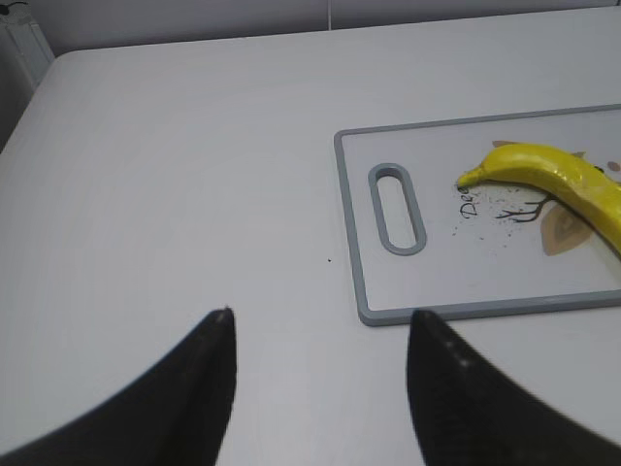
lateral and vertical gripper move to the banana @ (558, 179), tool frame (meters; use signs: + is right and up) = 0.209, -0.041
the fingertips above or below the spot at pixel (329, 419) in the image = above
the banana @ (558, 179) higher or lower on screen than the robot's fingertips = higher
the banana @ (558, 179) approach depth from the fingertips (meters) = 0.303
